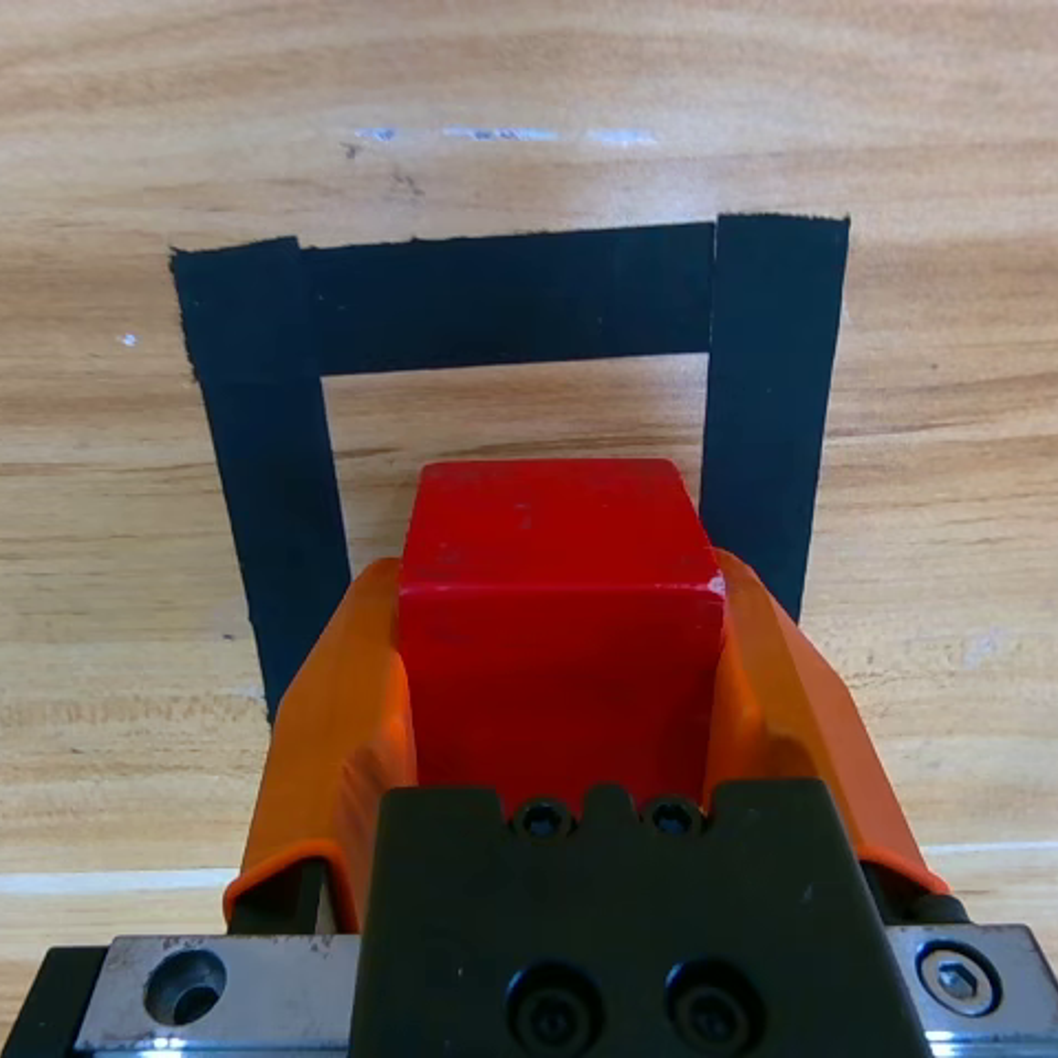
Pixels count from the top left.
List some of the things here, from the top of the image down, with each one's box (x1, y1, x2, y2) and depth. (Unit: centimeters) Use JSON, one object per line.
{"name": "black tape", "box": [701, 216, 849, 622], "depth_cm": 13.2}
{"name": "black tape", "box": [304, 223, 714, 375], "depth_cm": 13.4}
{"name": "black tape", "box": [172, 238, 350, 716], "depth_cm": 13.6}

